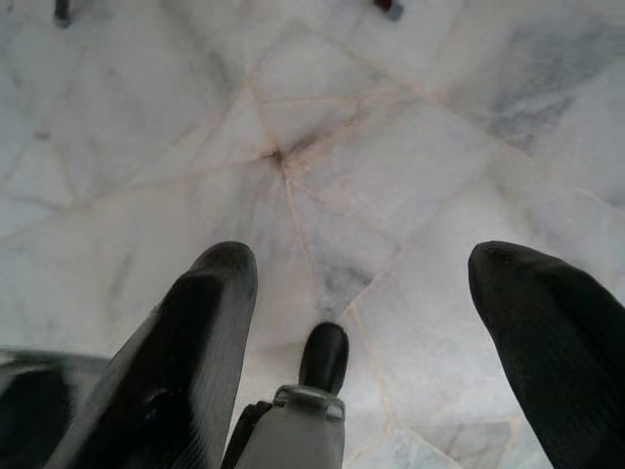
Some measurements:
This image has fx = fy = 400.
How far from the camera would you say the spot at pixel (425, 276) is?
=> about 0.633 metres
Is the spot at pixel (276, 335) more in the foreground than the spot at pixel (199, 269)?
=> no
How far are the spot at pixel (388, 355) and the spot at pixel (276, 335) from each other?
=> about 0.183 metres
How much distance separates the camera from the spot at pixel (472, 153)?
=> about 0.640 metres
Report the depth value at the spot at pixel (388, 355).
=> about 0.629 metres
